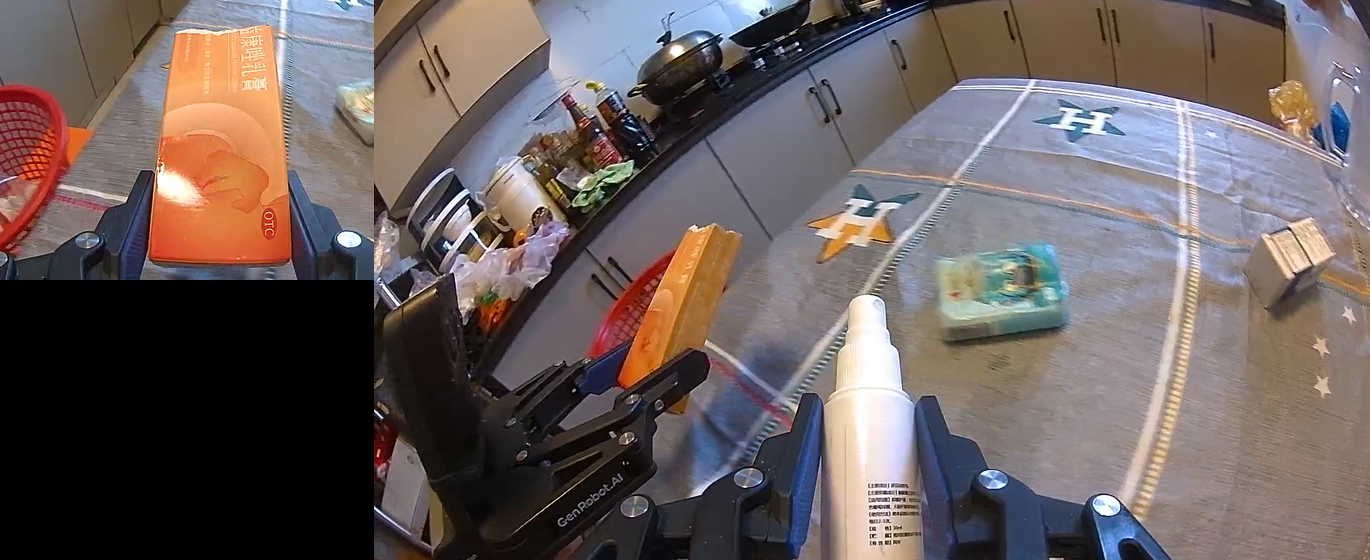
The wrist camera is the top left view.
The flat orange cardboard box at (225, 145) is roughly 5 cm across.
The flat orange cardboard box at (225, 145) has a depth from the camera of 11 cm.
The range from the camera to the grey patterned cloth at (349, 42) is 35 cm.
